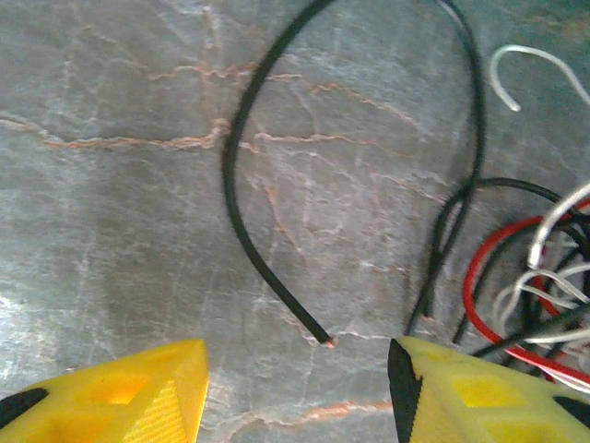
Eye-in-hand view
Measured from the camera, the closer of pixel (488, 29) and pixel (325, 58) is pixel (325, 58).
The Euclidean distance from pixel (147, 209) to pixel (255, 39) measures 55 millimeters.
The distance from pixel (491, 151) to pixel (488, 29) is 44 millimeters.
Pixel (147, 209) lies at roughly 96 millimeters from the camera.
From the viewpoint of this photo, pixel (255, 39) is 99 millimeters away.
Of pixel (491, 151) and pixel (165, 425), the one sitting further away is pixel (491, 151).
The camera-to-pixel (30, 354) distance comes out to 92 millimeters.
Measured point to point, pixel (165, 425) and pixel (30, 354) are 47 millimeters apart.
